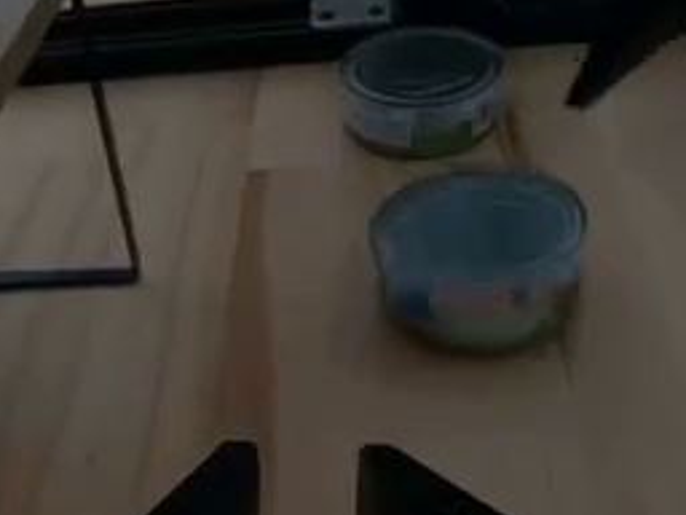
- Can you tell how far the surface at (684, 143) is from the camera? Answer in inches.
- 18.2 inches from the camera.
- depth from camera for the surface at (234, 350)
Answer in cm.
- It's about 36.4 centimetres away.
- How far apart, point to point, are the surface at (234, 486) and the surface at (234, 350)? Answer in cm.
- Approximately 27.8 centimetres.
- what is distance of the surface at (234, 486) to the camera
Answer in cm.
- The surface at (234, 486) sits about 8.9 centimetres away.
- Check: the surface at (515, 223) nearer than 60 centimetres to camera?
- Yep
